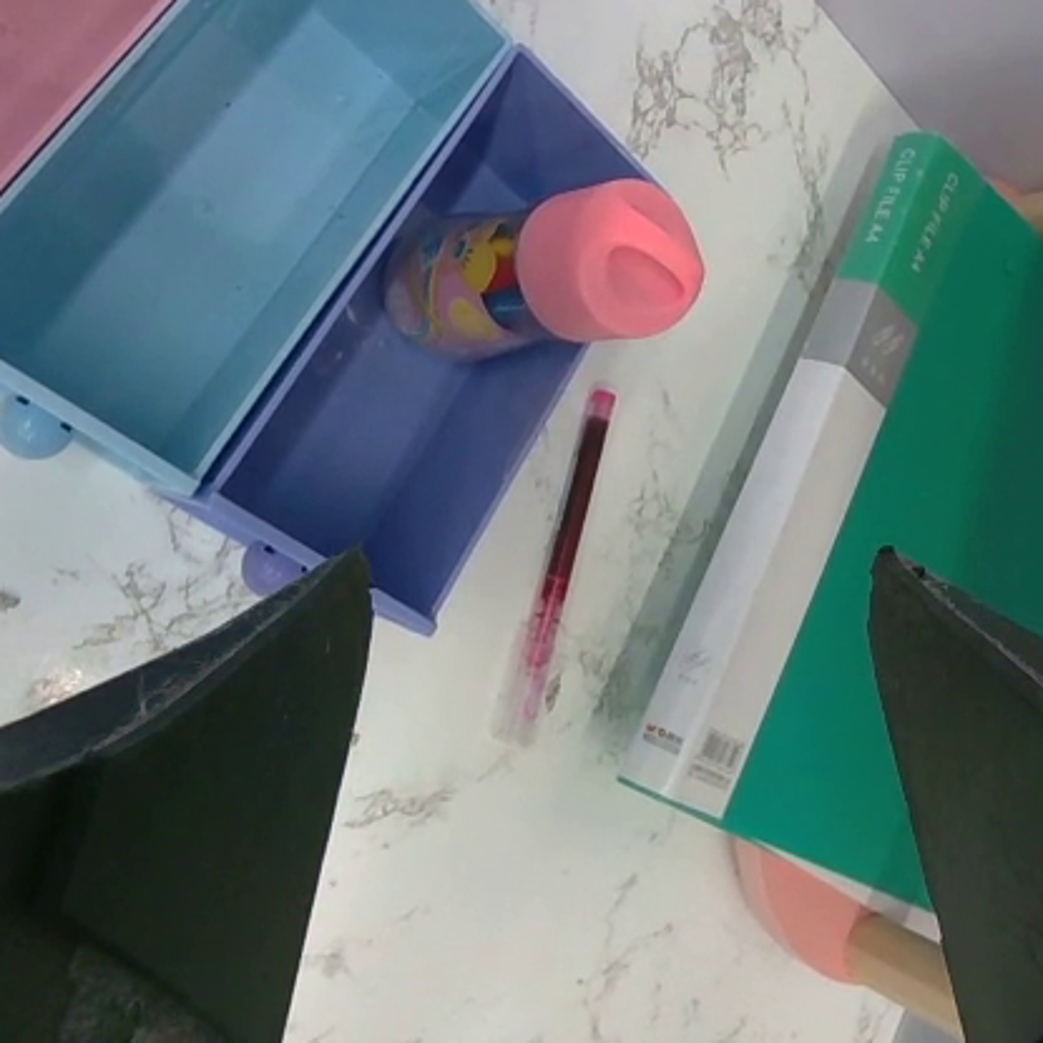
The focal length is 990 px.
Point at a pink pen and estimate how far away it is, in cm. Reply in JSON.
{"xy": [524, 702], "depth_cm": 38.0}
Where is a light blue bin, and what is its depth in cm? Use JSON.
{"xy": [144, 277], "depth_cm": 30.5}
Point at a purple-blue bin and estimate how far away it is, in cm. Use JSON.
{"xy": [385, 446], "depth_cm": 34.7}
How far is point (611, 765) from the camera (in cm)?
40.3
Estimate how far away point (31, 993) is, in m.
0.066
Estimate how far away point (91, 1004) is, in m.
0.073
